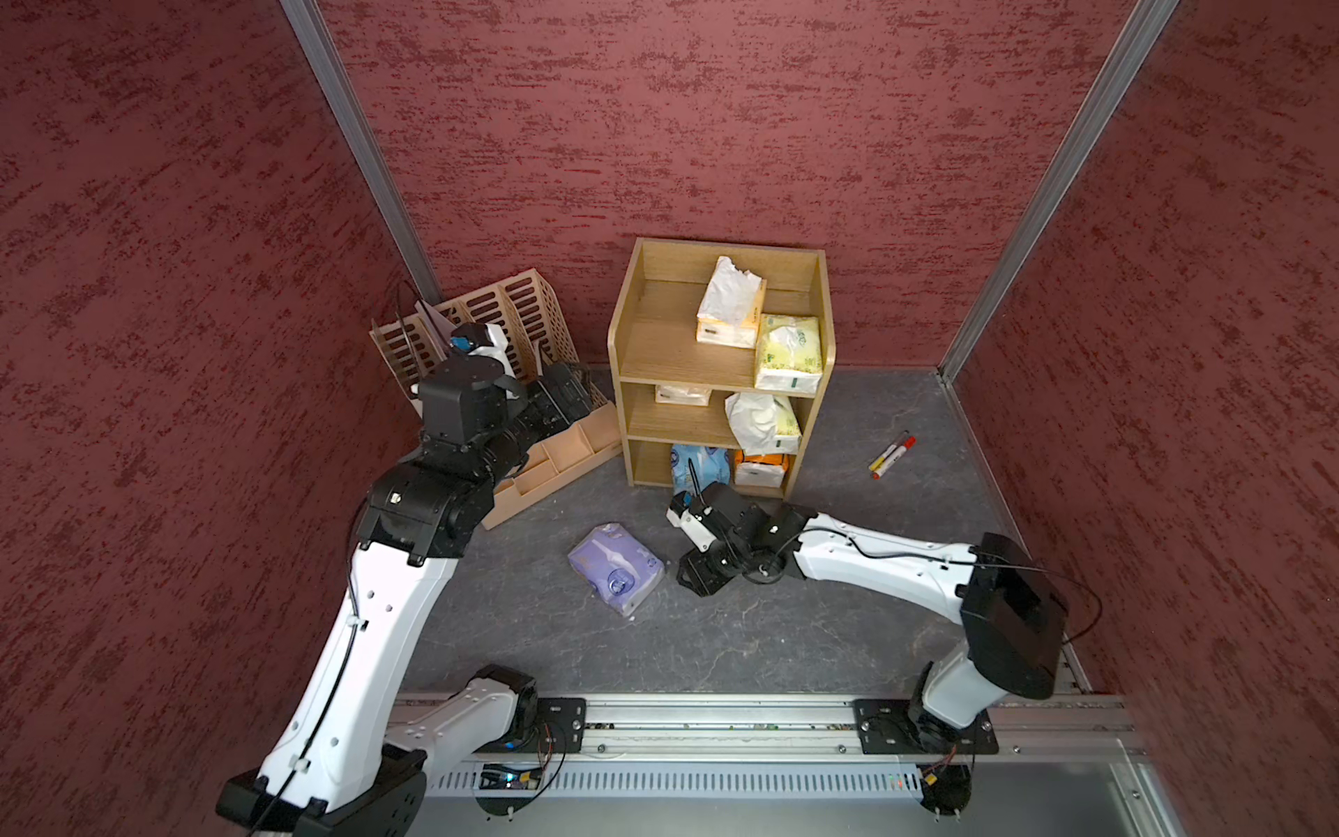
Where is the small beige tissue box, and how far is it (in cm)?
(685, 395), 90.7 cm
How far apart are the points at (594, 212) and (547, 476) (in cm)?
51.1
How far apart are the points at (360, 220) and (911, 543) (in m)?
0.988
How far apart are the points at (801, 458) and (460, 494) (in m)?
0.606
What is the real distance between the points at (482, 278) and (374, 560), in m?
0.811
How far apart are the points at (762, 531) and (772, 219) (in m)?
0.624
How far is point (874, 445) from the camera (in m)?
1.097
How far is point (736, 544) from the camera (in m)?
0.641
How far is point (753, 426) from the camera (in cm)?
83.2
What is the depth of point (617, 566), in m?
0.848
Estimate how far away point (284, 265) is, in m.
0.709
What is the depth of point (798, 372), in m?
0.724
